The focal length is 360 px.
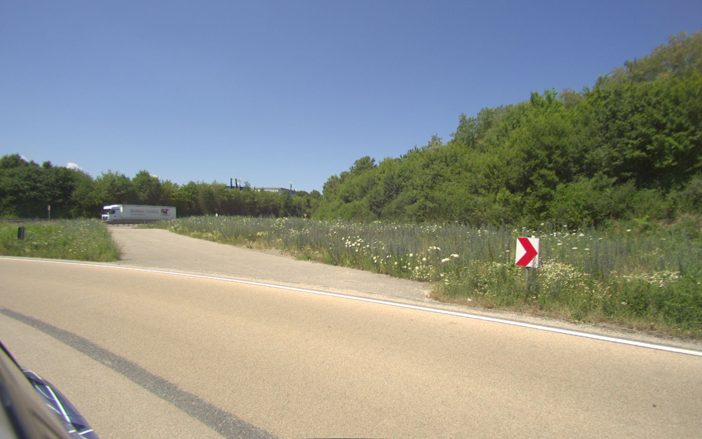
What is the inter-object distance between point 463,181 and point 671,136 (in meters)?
18.2

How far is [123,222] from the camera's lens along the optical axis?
78.0 m

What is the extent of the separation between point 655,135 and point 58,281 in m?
33.3

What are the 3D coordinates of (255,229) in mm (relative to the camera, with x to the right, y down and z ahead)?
(-5363, 633, 21809)

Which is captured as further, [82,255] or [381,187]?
[381,187]

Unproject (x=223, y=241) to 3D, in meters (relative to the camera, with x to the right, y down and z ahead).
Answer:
(-7.10, 1.32, 21.18)

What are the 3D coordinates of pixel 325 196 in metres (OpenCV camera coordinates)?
(-4.10, -4.47, 75.96)

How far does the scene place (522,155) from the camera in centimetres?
3014

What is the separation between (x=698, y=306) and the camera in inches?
194

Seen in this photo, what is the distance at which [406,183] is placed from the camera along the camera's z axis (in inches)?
1868

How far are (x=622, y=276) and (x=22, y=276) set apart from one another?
13959 millimetres

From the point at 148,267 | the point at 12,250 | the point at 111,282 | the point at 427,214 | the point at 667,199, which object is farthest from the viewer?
the point at 427,214

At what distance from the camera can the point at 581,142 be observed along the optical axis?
2848cm

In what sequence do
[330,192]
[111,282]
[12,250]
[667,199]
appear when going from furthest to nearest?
[330,192]
[667,199]
[12,250]
[111,282]

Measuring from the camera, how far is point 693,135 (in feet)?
81.2

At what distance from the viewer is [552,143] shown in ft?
94.3

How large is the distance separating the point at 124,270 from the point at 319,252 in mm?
5991

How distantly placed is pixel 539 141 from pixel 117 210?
261 feet

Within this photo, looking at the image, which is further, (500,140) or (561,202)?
(500,140)

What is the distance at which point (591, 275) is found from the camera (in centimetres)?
651

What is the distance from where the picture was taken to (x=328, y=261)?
11941 millimetres

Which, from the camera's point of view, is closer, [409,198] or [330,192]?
[409,198]

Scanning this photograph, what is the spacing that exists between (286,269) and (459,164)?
116 ft
